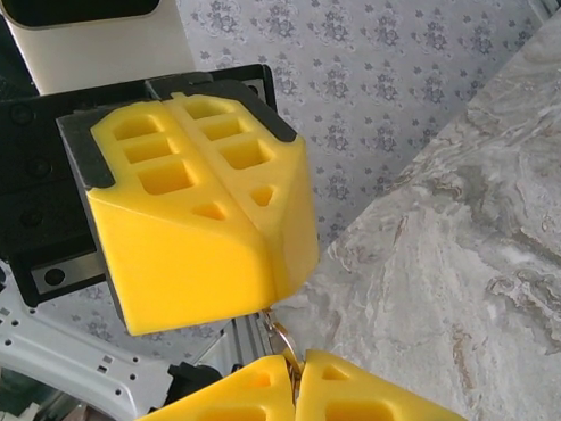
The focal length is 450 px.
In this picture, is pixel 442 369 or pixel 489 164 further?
pixel 489 164

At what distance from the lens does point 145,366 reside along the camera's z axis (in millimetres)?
454

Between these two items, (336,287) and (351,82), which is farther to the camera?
(351,82)

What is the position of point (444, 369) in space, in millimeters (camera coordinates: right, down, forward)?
(152, 147, 407)

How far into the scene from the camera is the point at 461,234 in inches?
20.05

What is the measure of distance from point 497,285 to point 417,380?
0.398 ft

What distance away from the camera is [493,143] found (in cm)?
57.5

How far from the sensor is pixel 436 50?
0.727 meters

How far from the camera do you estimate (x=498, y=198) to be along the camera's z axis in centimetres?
50.1

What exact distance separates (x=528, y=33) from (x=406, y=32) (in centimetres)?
22.3

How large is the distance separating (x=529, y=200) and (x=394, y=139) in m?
0.321

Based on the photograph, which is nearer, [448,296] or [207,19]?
[448,296]

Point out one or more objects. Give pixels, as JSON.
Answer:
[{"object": "key", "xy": [282, 337]}]

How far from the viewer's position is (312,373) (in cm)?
8.1

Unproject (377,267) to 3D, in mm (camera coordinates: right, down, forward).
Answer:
(128, 76, 588)

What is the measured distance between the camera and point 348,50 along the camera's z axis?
0.695 metres

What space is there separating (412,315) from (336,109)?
1.214ft

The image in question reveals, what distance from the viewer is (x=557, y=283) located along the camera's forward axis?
0.379 meters
